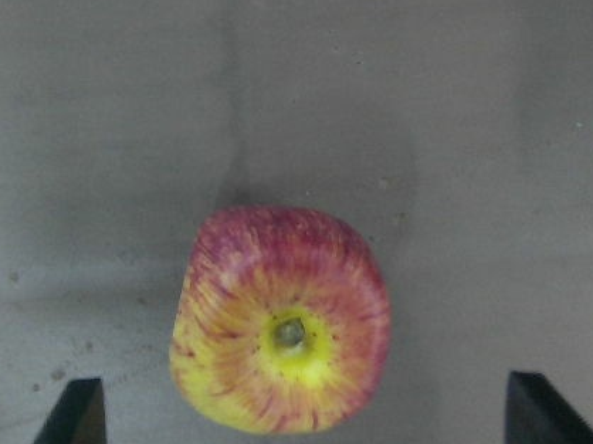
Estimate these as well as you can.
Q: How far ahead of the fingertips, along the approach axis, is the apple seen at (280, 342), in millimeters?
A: 20
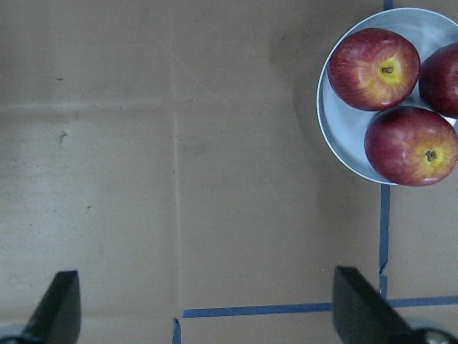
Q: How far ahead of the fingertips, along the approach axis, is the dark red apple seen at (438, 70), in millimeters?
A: 244
